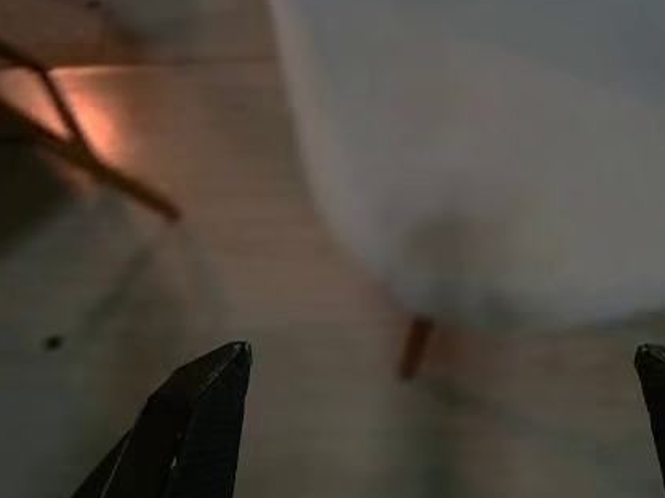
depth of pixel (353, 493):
32.7 inches.
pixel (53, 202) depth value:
39.8 inches.
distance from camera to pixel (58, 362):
36.0 inches.
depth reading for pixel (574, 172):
17.0 inches.
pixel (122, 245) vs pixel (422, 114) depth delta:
20.0 inches.
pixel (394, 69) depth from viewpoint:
18.5 inches.
